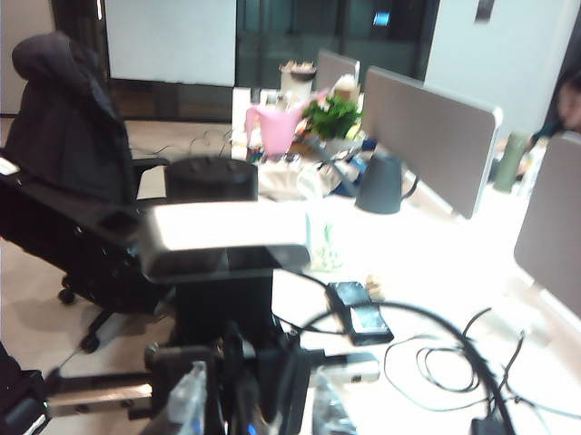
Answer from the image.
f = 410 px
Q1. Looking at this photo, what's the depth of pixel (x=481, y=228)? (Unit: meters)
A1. 1.269 meters

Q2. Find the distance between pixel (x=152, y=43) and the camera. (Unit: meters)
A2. 3.561 meters

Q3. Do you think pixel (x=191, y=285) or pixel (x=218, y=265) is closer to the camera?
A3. pixel (x=218, y=265)

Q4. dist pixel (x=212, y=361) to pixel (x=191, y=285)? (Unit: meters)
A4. 0.041 meters

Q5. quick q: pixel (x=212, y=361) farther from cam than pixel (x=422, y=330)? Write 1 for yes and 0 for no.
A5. 0

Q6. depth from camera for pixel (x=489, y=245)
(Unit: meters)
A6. 1.165 meters

